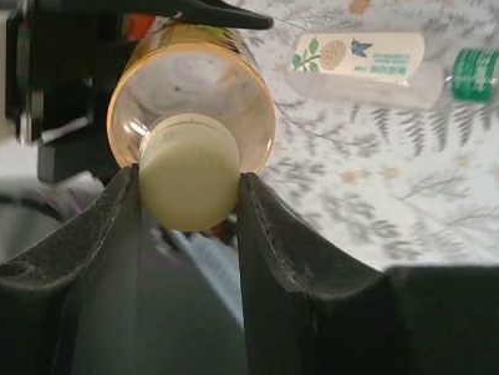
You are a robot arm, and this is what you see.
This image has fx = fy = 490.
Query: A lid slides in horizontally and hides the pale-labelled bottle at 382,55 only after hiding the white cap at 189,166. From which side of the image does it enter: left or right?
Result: Left
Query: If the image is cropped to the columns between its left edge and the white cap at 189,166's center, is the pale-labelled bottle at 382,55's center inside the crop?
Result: No
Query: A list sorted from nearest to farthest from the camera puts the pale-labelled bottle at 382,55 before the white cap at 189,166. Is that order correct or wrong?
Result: Wrong
